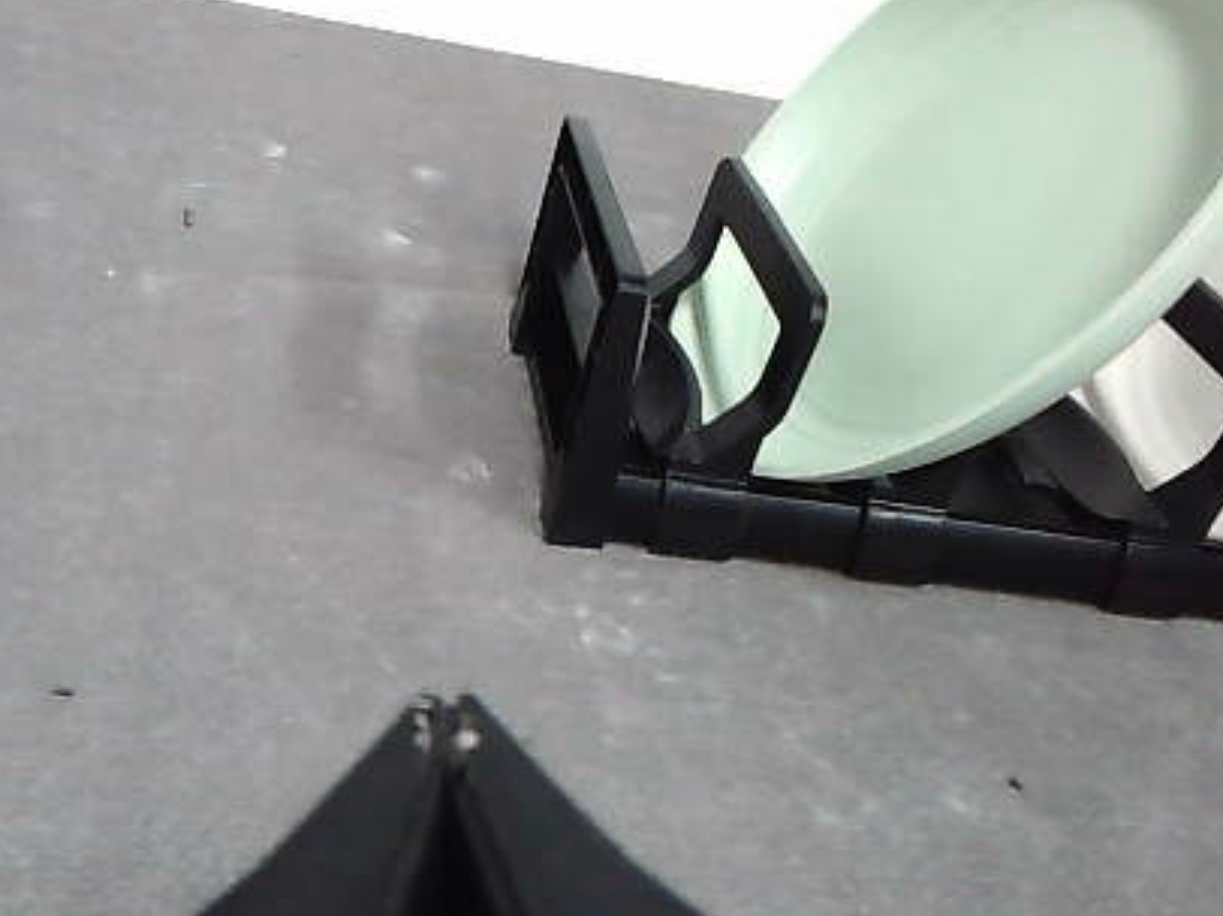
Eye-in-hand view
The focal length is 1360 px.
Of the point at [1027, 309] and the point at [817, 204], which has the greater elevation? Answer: point at [1027, 309]
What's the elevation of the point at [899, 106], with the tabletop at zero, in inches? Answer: 3.6
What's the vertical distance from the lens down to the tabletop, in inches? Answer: 8.3
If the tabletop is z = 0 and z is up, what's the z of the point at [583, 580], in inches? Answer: 0.0
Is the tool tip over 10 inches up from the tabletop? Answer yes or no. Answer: no
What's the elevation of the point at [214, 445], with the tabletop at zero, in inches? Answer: 0.0
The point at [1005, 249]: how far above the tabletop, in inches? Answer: 3.3
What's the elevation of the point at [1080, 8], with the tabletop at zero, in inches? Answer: 5.4
